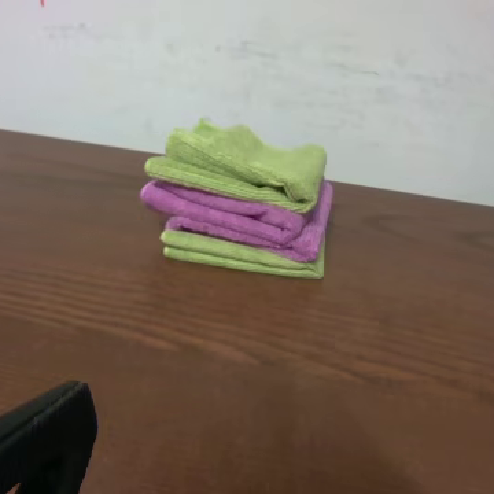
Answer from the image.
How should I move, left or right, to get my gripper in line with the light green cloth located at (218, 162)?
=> left
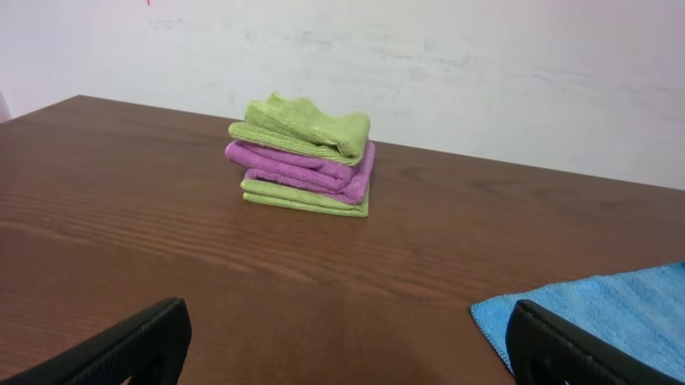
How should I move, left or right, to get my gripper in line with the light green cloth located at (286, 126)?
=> left
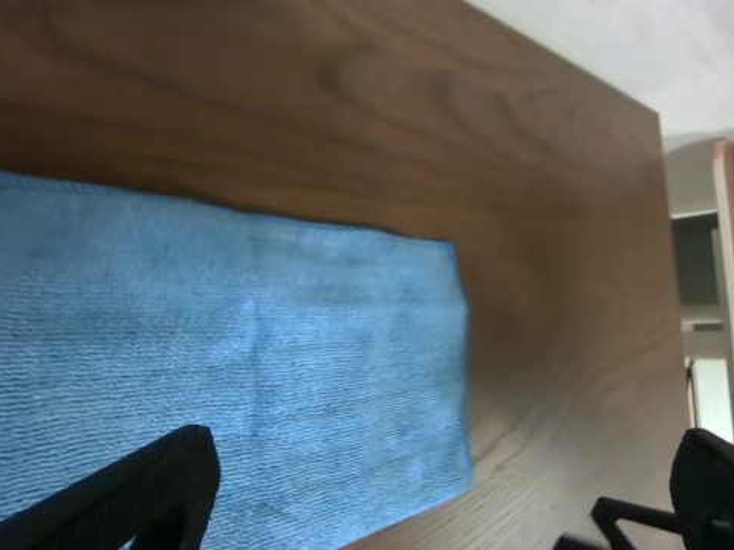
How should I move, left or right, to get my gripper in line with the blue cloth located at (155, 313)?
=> left
